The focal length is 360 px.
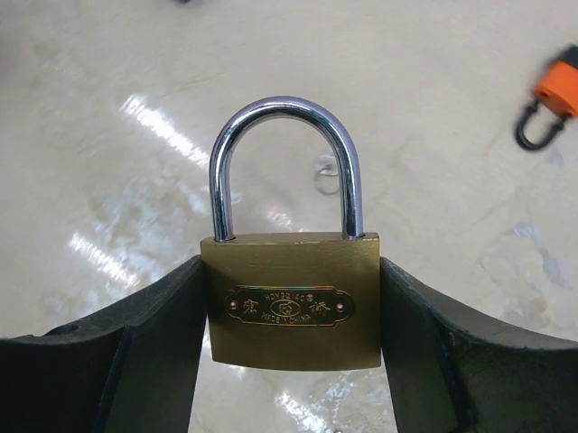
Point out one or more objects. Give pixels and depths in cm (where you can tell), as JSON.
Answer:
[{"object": "padlock", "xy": [291, 311], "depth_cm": 12.5}, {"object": "shackle", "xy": [284, 105], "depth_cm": 12.1}, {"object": "small ring", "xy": [325, 172]}, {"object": "orange lock", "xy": [555, 100], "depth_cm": 28.6}]

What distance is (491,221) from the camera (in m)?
0.29

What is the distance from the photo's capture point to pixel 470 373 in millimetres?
68

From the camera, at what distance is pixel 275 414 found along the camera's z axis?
271 millimetres

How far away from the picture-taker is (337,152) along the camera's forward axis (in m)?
0.12

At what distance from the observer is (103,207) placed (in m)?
0.27

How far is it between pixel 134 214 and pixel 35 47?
0.498 feet

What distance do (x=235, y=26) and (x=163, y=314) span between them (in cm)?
26.6

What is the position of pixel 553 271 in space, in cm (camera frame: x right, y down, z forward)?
(21.4, 4.1, 29.3)

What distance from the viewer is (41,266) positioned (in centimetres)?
26.5

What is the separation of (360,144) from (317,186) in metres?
0.05

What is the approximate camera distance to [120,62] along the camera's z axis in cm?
27.7

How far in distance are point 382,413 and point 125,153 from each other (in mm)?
285

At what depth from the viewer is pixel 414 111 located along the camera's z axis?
0.957ft

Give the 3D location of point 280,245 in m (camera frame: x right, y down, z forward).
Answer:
(-0.005, 0.008, 0.123)

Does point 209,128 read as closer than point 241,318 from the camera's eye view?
No

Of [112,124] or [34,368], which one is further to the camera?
[112,124]

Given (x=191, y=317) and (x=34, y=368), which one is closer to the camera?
(x=34, y=368)
